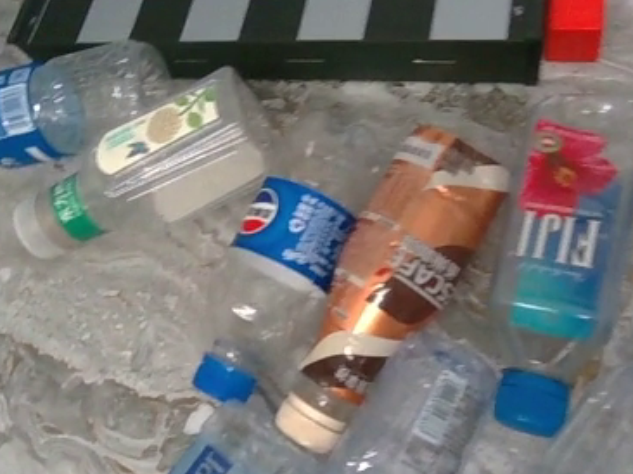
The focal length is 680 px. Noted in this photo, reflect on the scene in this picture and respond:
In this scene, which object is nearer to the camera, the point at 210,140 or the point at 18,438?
the point at 210,140

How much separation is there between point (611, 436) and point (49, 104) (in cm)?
35.6

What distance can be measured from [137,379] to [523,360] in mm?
213

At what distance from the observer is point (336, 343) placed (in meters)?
0.322

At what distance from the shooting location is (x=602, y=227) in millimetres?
297

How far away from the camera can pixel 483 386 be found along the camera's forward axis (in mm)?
292

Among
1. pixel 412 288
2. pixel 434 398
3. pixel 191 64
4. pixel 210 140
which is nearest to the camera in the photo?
pixel 434 398

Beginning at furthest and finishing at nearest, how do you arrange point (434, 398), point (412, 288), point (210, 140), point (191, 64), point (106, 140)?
point (191, 64)
point (106, 140)
point (210, 140)
point (412, 288)
point (434, 398)

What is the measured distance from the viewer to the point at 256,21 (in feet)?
1.367

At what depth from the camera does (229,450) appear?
296mm

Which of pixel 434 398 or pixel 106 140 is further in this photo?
pixel 106 140

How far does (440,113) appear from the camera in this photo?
15.91 inches

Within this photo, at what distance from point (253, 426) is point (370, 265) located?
9.1 centimetres

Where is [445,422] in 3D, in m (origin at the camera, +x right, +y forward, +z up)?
(0.054, 0.282, -0.078)

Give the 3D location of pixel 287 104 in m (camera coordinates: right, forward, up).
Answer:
(-0.018, 0.436, 0.085)

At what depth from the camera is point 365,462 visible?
285 millimetres

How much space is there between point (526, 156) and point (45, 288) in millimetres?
300

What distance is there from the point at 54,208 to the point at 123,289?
6.3 centimetres

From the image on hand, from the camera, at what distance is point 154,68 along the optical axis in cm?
41.9

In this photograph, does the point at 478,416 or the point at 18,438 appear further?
the point at 18,438

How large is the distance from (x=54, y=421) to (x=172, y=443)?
7.8cm

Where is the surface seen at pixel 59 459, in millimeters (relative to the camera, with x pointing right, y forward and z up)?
(-145, 377, -125)

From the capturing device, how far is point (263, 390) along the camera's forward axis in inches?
14.05
